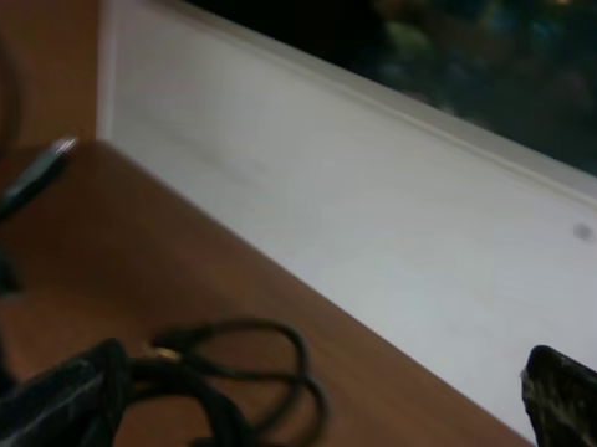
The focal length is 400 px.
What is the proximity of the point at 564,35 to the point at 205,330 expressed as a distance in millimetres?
649

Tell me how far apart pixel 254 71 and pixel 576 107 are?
52.4 cm

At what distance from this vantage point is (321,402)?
57.5cm

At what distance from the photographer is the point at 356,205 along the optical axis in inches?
26.97

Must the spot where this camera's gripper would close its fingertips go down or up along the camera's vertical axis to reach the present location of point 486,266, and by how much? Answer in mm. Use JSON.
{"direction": "down", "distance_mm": 29}

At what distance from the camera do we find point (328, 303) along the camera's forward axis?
0.768 metres

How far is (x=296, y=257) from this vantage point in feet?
2.620

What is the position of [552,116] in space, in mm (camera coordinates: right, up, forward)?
(341, 144, 511)

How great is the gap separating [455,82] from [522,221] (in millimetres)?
225

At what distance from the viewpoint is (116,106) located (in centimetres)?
103.0

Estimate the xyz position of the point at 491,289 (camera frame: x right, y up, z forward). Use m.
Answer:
(0.288, -0.099, 0.579)

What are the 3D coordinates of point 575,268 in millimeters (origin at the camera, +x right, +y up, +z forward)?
(367, -61, 505)

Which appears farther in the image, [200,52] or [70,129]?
[70,129]

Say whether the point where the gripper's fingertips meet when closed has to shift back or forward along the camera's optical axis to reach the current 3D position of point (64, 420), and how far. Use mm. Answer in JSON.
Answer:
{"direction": "back", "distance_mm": 19}

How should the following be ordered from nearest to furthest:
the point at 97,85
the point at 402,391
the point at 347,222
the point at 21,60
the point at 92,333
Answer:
the point at 92,333 < the point at 402,391 < the point at 347,222 < the point at 21,60 < the point at 97,85

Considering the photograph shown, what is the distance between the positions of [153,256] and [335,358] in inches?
14.72

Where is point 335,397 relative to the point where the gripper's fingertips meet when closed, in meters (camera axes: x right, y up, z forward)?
(0.047, -0.222, 0.495)

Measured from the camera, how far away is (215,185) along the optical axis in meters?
0.887

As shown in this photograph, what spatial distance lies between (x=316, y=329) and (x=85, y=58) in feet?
2.674

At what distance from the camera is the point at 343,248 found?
72.4 centimetres

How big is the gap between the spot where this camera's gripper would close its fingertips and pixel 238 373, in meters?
0.533

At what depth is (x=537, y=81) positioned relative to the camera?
0.514m

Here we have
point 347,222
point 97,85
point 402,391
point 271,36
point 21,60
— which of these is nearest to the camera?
point 402,391

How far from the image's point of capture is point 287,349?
2.124ft

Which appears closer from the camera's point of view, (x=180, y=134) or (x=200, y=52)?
(x=200, y=52)

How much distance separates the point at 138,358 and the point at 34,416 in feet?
1.789

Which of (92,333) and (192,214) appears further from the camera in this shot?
(192,214)
